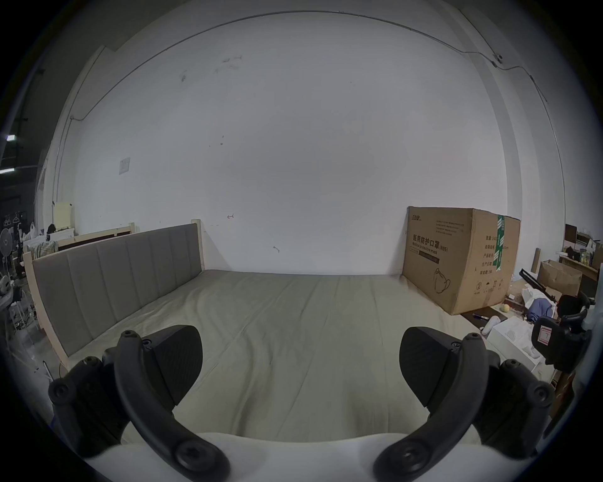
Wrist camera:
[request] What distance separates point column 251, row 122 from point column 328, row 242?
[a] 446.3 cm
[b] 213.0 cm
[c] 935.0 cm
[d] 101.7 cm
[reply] [d] 101.7 cm
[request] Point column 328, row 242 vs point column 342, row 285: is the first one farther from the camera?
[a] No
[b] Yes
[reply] [b] Yes
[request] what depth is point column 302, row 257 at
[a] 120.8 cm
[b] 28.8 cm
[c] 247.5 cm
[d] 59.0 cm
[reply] [a] 120.8 cm
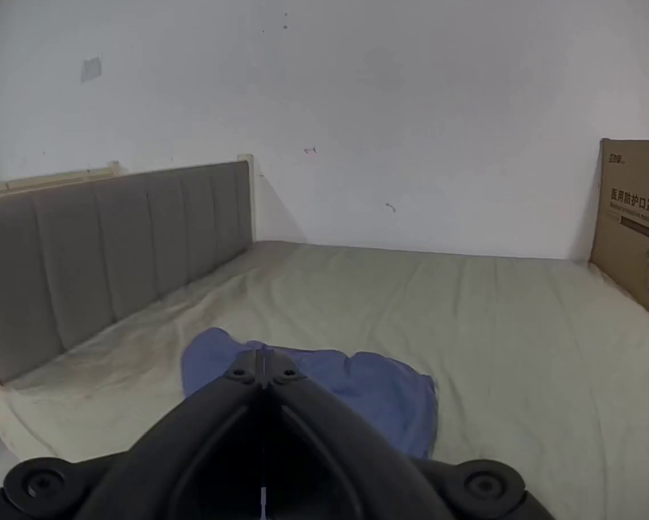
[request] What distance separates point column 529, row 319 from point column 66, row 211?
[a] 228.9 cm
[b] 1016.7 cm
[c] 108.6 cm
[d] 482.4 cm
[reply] [c] 108.6 cm
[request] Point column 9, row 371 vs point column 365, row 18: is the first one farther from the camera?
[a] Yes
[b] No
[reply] [b] No
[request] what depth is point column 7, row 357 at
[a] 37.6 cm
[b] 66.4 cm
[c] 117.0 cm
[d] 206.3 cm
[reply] [a] 37.6 cm
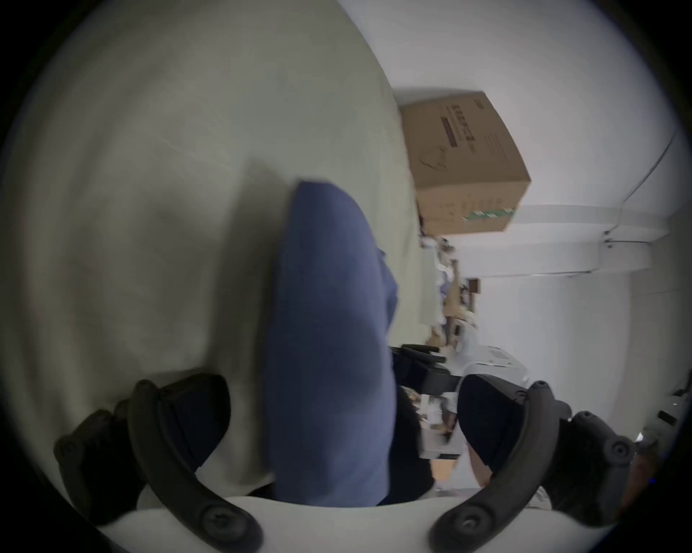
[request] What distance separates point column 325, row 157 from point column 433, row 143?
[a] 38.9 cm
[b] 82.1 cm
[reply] [b] 82.1 cm
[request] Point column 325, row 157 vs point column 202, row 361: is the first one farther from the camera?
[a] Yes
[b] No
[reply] [a] Yes
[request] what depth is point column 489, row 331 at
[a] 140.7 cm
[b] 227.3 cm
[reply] [b] 227.3 cm
